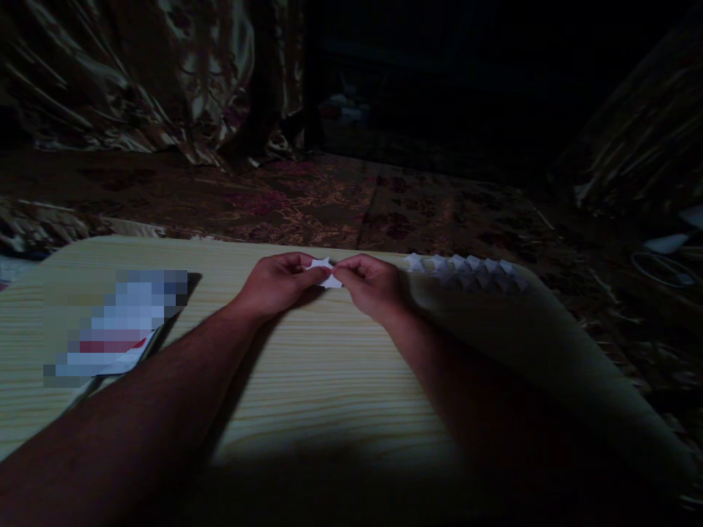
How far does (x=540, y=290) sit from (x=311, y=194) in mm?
822

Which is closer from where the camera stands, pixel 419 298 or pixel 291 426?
pixel 291 426

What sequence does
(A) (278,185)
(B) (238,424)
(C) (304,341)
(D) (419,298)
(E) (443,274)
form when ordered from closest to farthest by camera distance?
1. (B) (238,424)
2. (C) (304,341)
3. (D) (419,298)
4. (E) (443,274)
5. (A) (278,185)

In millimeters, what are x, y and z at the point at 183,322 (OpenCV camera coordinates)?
(-204, 96, 283)

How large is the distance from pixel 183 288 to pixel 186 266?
0.042m

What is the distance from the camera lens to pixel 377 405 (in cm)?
24.0

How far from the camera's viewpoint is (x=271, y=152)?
107.5 cm

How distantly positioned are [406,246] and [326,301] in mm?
493

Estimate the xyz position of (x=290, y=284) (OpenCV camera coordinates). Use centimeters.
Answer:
(-6.8, 3.1, 25.9)

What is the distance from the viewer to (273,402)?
0.230m

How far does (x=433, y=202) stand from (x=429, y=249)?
405 mm

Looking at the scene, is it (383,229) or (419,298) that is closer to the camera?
(419,298)

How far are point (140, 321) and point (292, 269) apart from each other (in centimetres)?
20.1

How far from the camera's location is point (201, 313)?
0.971ft

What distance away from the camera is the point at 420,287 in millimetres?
377

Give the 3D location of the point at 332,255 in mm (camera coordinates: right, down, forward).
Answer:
(-32, -19, 390)

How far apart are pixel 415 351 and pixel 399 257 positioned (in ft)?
0.724

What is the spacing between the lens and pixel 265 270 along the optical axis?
0.872 feet

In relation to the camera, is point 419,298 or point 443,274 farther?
point 443,274

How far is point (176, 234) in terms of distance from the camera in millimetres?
649

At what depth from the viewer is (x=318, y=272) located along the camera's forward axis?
284 millimetres

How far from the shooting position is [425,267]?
1.353 feet

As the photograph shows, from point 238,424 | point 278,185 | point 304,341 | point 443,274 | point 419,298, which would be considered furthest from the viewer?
point 278,185
